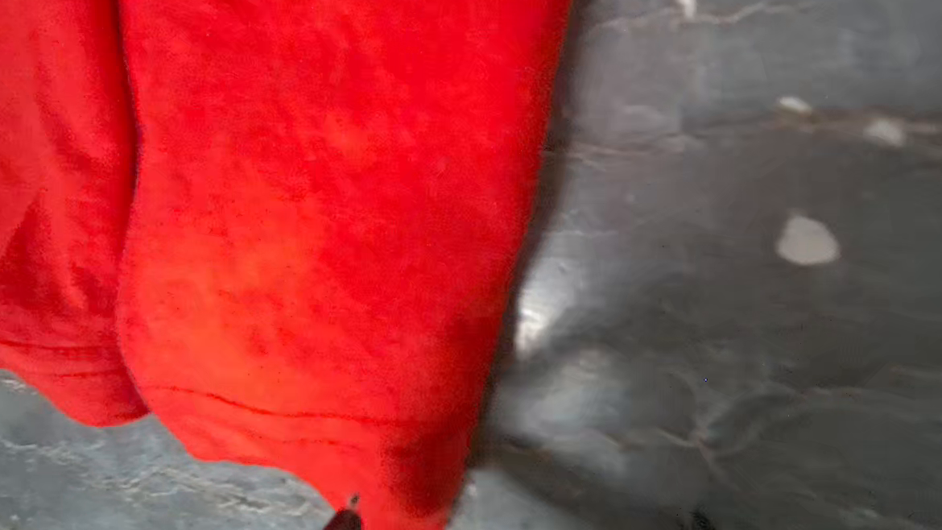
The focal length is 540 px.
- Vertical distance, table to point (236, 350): 16 millimetres
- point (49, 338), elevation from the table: 23 millimetres
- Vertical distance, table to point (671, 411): 0 millimetres
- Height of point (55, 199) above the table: 16 millimetres
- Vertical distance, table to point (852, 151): 0 millimetres
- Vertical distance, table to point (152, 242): 17 millimetres
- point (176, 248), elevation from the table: 16 millimetres
